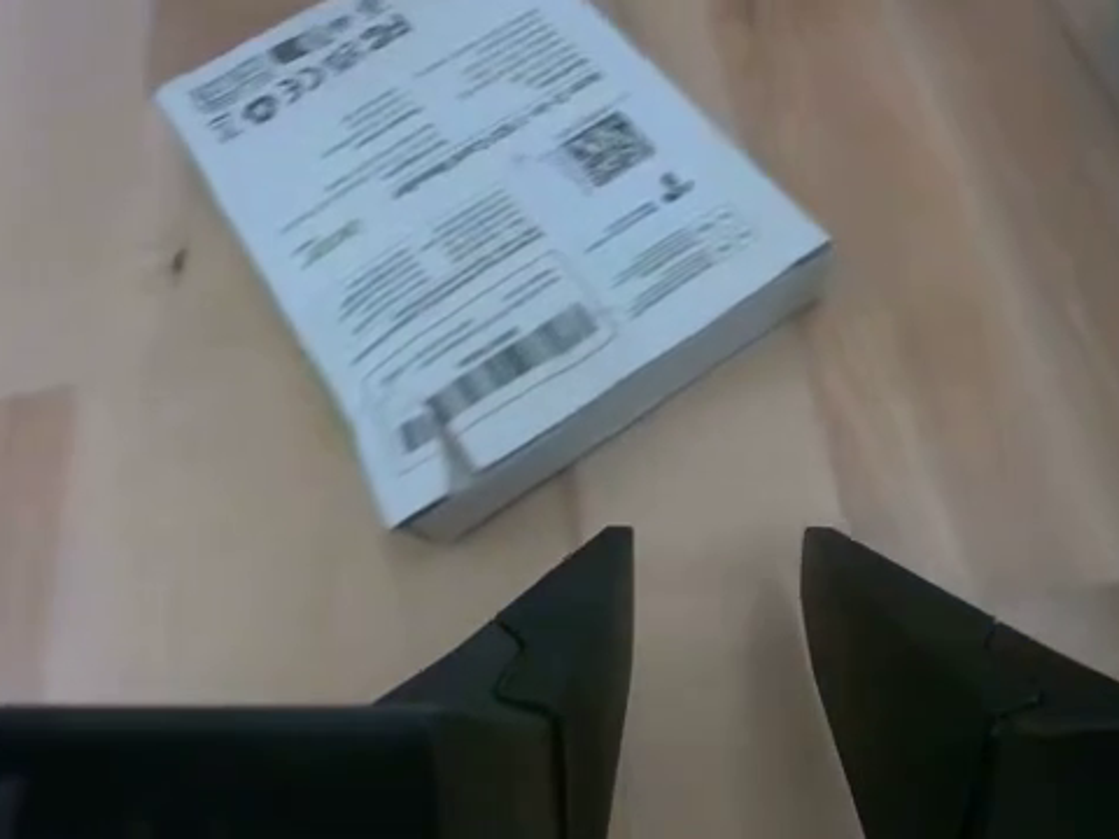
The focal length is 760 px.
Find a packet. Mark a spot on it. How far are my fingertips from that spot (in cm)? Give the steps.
Where the fingertips would meet: pixel (722, 552), depth ≈ 10.9 cm
Packet: pixel (483, 245), depth ≈ 13.5 cm
Forward = object depth - fingertip depth = 13.5 - 10.9 = 2.6 cm
Right of the fingertips ≈ -4.0 cm
Down from the fingertips ≈ -5.0 cm
Total distance = √(forward² + right² + down²) = √(2.6² + (-4.0)² + (-5.0)²) = 6.9 cm
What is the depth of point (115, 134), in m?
0.175
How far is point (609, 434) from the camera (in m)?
0.135
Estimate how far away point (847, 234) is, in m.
0.150
